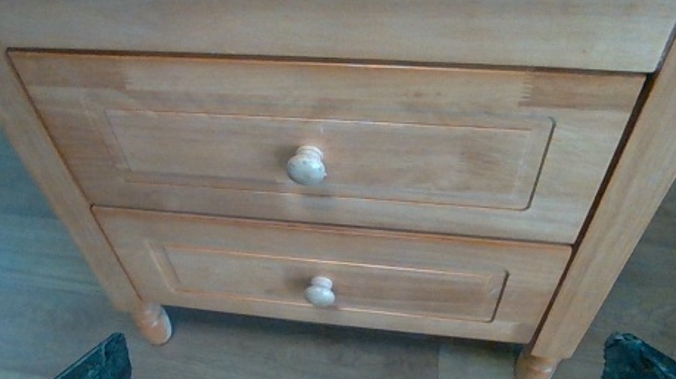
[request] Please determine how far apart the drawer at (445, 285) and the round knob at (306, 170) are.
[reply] It comes to 17 cm.
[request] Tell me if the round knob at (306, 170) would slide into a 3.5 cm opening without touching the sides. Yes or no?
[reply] Yes.
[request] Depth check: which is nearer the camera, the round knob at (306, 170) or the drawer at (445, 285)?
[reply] The round knob is nearer.
